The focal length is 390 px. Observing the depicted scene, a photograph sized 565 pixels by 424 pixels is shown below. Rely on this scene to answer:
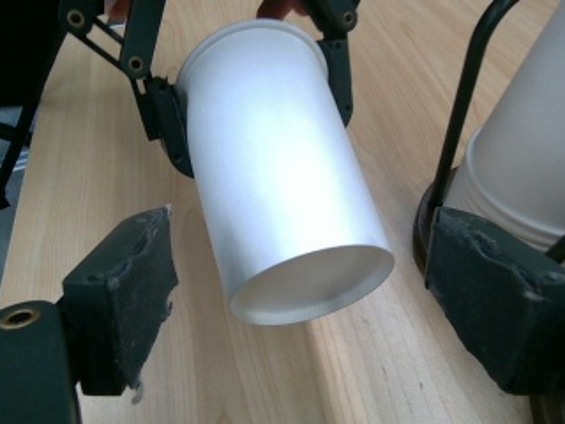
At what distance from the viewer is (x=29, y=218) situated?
26.4 cm

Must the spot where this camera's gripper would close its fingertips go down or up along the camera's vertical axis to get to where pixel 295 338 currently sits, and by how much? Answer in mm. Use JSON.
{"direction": "down", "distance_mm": 59}

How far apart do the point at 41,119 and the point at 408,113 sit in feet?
1.022

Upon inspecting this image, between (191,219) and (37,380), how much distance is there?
20.4 cm

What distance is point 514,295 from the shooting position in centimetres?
6.9

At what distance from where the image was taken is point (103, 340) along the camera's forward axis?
2.59 inches

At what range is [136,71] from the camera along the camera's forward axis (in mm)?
134

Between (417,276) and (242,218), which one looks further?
(417,276)

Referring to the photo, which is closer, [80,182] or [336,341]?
[336,341]

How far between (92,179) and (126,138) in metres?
0.045

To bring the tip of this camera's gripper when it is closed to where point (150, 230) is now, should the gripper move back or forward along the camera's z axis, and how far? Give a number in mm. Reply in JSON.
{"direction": "back", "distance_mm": 29}

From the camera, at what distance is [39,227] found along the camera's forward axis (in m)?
0.259

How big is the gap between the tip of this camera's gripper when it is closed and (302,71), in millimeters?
60

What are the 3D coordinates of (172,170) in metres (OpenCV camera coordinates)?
(-0.081, -0.030, 0.279)

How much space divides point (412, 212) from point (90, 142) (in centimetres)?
25.1

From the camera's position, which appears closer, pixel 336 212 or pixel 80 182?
pixel 336 212

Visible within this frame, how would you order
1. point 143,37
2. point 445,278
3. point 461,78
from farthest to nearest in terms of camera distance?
1. point 461,78
2. point 143,37
3. point 445,278

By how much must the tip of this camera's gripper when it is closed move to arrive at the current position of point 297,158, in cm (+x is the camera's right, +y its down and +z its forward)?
(0.0, -2.2, 0.2)

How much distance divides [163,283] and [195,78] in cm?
8.5

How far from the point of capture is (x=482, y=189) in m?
0.171

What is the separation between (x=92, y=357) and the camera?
0.067 m

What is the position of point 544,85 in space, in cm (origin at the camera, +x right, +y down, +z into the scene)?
(9.0, -4.3, 13.4)

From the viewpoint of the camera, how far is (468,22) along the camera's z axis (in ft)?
1.186

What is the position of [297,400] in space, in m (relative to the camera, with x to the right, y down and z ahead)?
(0.007, 0.089, 0.182)

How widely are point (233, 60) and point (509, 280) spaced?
0.108 meters

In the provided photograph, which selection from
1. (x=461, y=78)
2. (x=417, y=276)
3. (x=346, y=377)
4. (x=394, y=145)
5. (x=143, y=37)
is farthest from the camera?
(x=394, y=145)

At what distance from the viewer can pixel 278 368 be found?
0.191 meters
